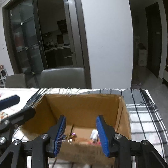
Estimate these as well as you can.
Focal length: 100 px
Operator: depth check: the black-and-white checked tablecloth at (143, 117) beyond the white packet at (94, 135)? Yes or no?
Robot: Yes
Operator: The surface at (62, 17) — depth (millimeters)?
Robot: About 2827mm
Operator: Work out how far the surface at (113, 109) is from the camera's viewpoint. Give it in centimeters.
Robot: About 27.4cm
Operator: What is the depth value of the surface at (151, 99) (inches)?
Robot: About 16.7in
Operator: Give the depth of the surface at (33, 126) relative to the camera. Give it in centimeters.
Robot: About 21.8cm
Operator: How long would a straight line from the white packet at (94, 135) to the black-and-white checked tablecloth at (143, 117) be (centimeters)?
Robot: About 22.8cm
